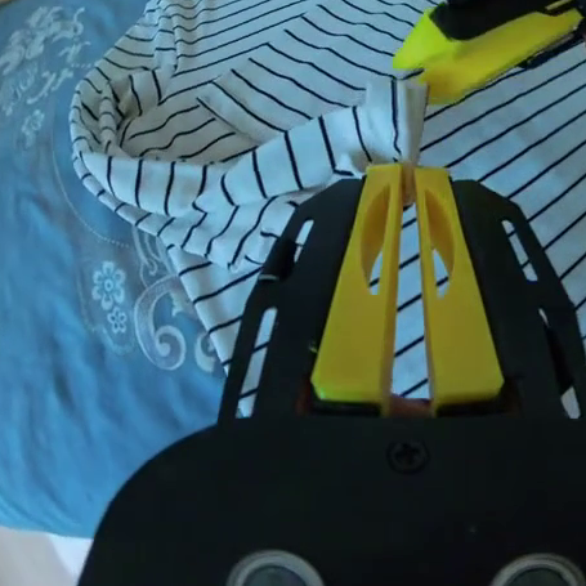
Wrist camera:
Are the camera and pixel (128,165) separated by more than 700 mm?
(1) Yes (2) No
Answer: 2
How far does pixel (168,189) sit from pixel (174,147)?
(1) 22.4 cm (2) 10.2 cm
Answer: 2
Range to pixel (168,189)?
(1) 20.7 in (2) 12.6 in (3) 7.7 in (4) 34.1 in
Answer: 2
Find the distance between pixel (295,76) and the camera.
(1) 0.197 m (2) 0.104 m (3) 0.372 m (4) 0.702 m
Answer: 3
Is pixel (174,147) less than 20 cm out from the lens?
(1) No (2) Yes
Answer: 1
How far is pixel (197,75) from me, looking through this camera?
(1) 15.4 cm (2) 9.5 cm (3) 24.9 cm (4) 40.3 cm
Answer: 4
